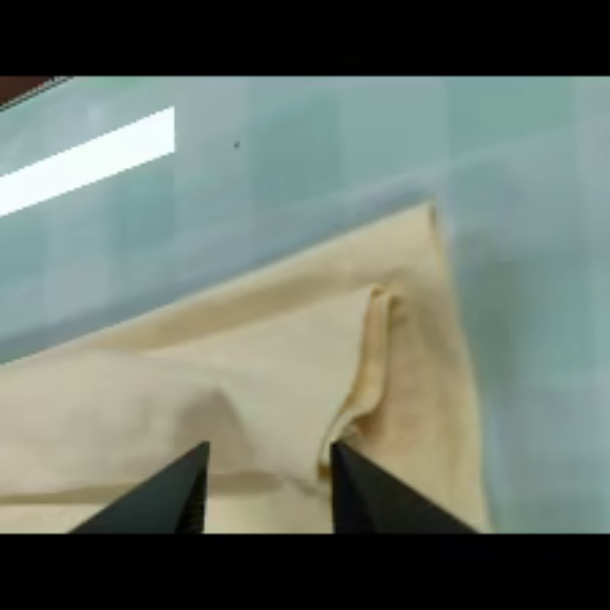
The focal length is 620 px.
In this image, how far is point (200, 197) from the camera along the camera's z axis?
27.5cm

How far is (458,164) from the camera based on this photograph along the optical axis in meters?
0.221

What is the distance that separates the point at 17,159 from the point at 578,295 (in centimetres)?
28.4

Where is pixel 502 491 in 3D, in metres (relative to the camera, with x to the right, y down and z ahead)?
(0.078, 0.050, 0.205)

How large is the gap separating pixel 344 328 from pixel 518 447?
0.236ft

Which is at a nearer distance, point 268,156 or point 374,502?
point 374,502

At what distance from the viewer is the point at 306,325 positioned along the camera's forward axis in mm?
242

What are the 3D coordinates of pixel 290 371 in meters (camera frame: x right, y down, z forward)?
(0.010, 0.013, 0.241)

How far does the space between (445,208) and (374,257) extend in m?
0.030

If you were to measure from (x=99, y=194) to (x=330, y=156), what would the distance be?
0.403ft

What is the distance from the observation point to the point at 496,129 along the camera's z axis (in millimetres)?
215

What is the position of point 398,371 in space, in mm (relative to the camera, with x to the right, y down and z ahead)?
(48, 12, 223)

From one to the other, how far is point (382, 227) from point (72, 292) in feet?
0.521

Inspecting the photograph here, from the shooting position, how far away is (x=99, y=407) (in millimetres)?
283

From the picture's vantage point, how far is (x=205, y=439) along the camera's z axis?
0.256m

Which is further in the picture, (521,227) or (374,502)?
(521,227)

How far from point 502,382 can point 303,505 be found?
8.4 centimetres

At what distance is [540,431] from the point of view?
0.662 ft

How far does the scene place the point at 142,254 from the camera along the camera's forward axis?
11.33 inches

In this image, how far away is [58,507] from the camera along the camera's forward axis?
0.288 meters

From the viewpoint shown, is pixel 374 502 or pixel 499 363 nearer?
pixel 374 502
